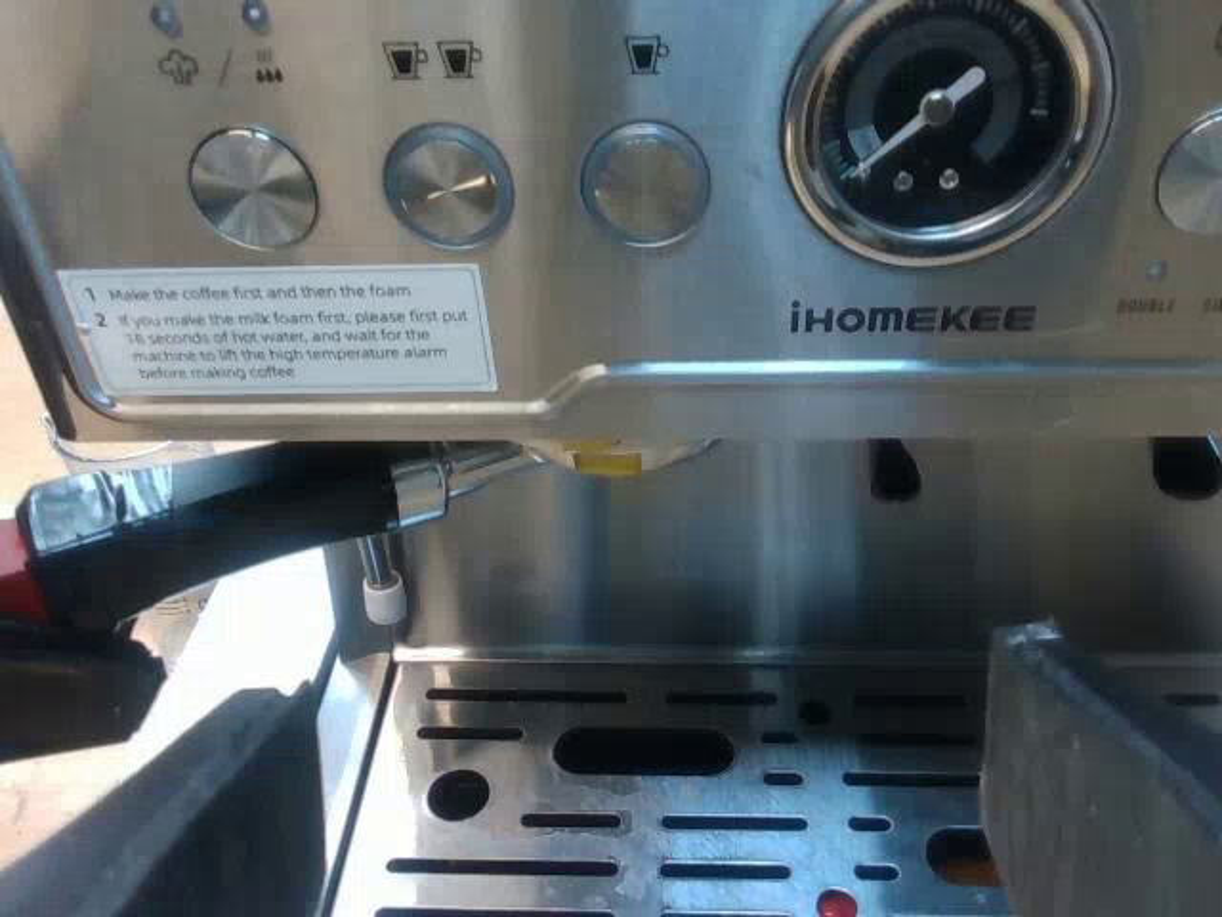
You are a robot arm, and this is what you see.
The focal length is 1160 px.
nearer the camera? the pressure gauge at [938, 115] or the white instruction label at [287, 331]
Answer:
pressure gauge
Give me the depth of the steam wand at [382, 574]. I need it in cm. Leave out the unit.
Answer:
37.6
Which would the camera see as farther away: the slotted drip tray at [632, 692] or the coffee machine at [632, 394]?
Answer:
slotted drip tray
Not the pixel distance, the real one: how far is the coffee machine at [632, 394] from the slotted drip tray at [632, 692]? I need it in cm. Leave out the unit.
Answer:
20.1
